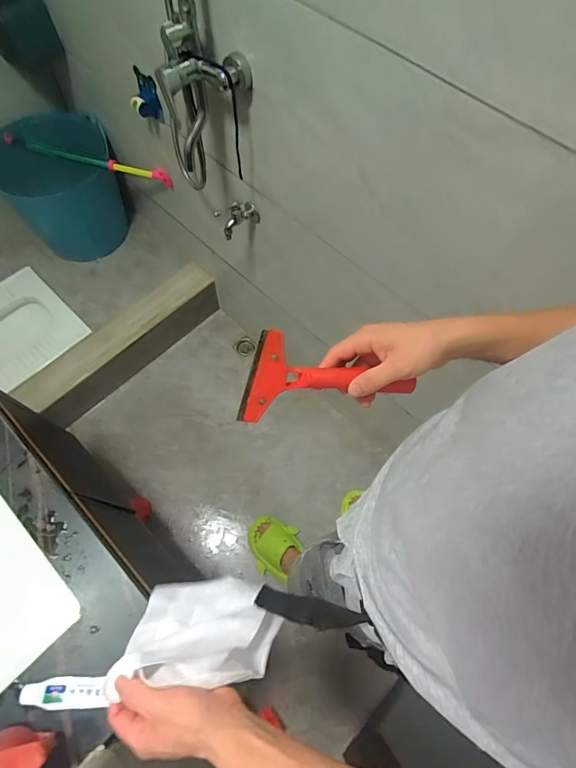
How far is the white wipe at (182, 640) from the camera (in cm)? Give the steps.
Edges: (109, 704), (282, 619)
Physical size: about 22.4 cm
Size in the image = sqrt((282 - 109)^2 + (704 - 619)^2) = 193 px
Focal length: about 400 px
Distance = focal length * physical size / size in the image = 400 * 22.4 / 193 = 46.4 cm
